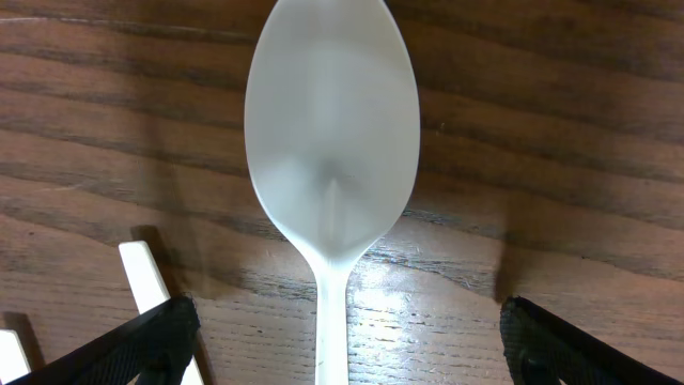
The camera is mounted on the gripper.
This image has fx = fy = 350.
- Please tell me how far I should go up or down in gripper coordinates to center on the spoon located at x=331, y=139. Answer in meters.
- Move 0.05 m up.
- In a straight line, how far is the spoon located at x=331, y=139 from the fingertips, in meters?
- Around 0.05 m, I'd say.
